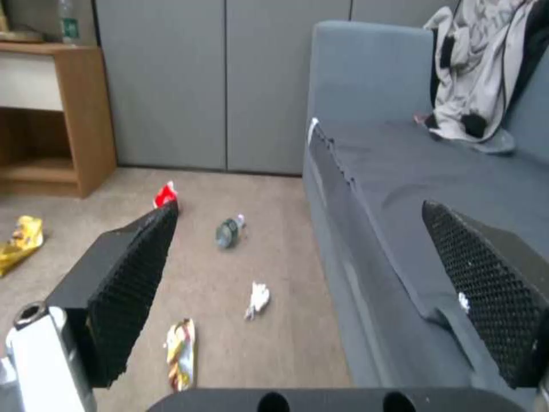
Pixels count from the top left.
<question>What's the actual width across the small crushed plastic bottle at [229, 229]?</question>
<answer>roughly 7.4 cm</answer>
